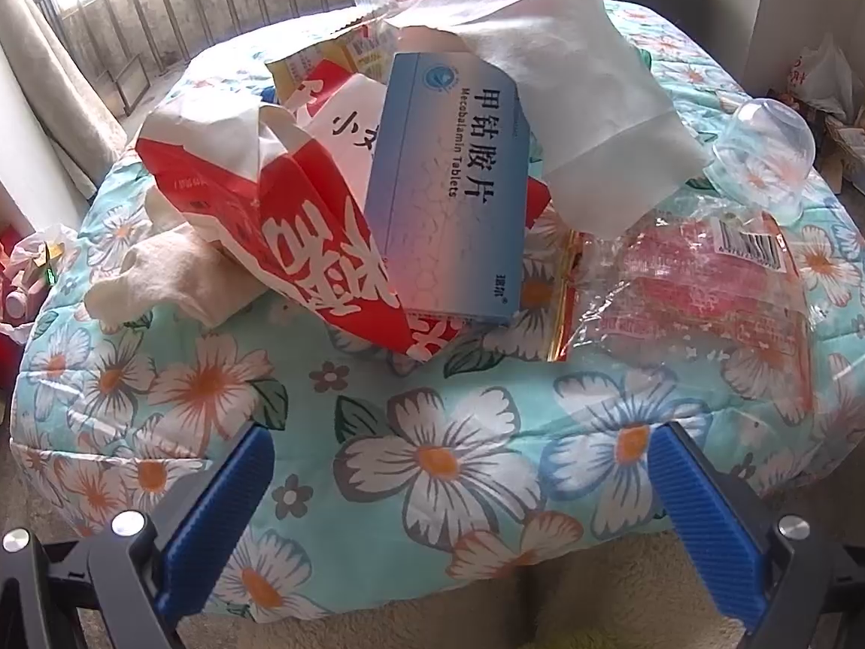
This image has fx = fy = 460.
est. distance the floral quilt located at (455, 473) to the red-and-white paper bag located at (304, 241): 99 millimeters
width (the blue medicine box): 69 millimeters
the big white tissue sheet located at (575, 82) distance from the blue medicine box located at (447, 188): 93 millimeters
